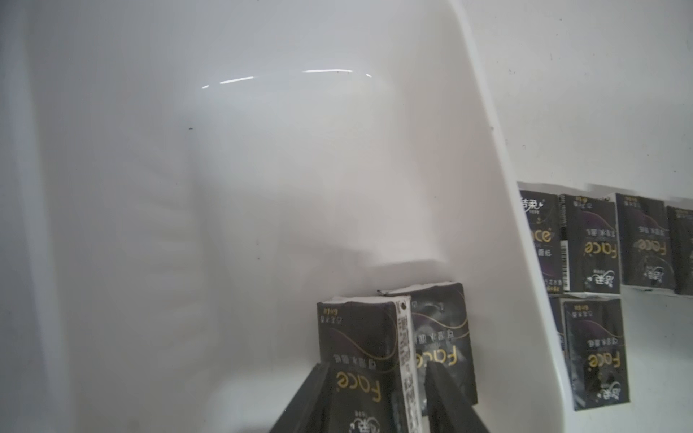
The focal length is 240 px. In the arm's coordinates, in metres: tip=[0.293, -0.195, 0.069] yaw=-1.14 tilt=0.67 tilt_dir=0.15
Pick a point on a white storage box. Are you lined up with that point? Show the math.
White storage box: at (222, 199)
Spot straight below the gripper: (349, 346)
Gap right in the picture ≈ -0.069 m
Gap up in the picture ≈ 0.069 m
Picture right, in the arm's axes = (cos(yaw), sin(yaw)) = (cos(-1.14), sin(-1.14)) = (0.418, -0.909)
Picture up, in the arm's axes = (-sin(yaw), cos(yaw)) = (0.909, 0.418)
Move = gap right · picture right + gap up · picture up = -0.069 · (0.418, -0.909) + 0.069 · (0.909, 0.418) = (0.034, 0.092) m
Target = tip + move = (0.293, -0.195) + (0.034, 0.092) = (0.327, -0.103) m
Distance to move = √(0.034² + 0.092²) = 0.098 m
Lined up (within 0.02 m)? 0.098 ≥ 0.02, so no
